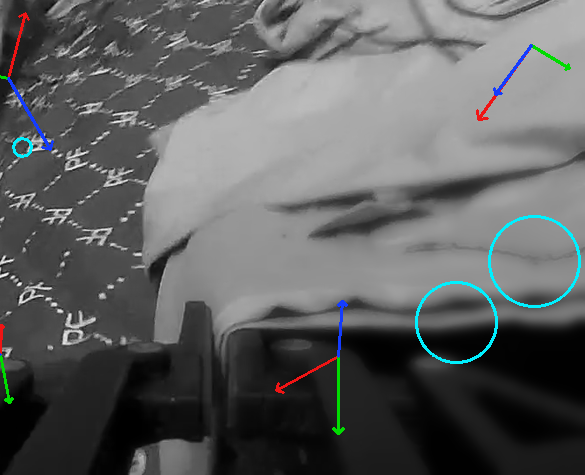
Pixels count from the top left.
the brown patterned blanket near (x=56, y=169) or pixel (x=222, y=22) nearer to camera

brown patterned blanket near (x=56, y=169)

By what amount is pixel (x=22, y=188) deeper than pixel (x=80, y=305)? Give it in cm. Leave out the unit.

17.9

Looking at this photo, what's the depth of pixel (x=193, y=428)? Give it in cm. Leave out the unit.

9.8

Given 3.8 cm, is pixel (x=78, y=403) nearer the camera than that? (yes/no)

No

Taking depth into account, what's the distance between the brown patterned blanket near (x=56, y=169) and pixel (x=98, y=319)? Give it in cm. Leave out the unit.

26.5

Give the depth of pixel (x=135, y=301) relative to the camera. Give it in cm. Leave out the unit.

43.4

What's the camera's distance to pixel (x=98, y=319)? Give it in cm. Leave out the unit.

43.5

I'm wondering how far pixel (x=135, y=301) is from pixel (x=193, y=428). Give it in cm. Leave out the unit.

34.9

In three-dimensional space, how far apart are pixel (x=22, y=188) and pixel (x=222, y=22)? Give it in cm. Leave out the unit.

34.1

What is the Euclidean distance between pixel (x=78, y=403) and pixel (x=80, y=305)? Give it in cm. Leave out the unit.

39.1

